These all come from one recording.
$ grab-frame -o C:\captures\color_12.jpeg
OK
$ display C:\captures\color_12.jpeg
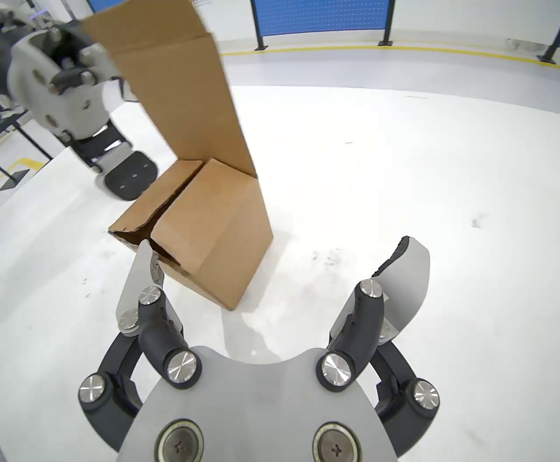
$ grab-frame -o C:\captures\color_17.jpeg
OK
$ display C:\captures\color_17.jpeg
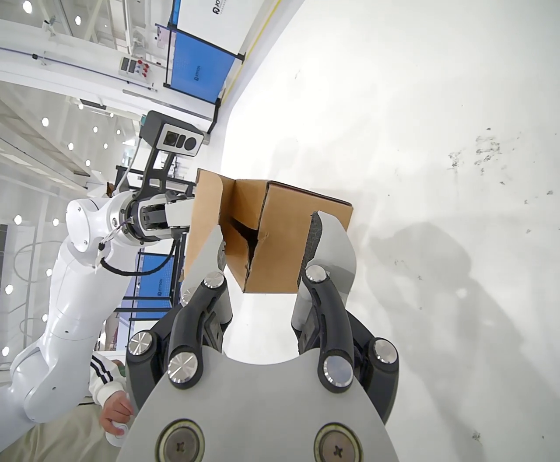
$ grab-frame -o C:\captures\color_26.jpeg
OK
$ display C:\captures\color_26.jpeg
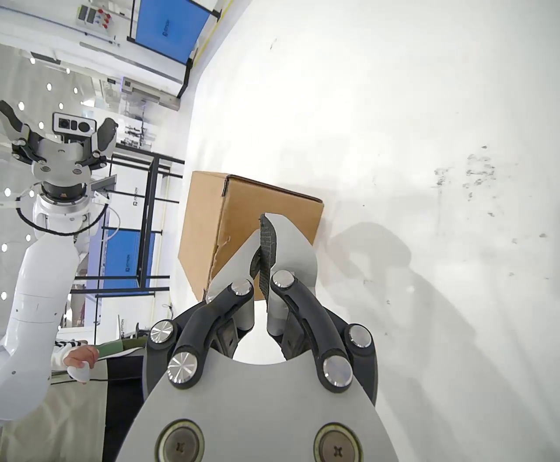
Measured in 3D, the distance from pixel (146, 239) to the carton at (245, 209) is 125.6 cm.
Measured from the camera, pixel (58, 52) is 262.5 cm away.
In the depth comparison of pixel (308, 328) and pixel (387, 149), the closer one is pixel (308, 328).
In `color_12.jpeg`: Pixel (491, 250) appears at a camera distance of 16.0 cm.
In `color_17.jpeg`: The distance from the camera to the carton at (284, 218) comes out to 14.7 cm.
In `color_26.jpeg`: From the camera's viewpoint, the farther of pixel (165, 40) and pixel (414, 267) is pixel (165, 40).
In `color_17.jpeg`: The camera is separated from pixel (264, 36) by 238.5 cm.
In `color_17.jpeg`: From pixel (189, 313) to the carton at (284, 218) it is 9.0 cm.
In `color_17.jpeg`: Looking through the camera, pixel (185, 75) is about 317.9 cm away.
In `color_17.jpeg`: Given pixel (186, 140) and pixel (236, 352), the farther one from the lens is pixel (236, 352).
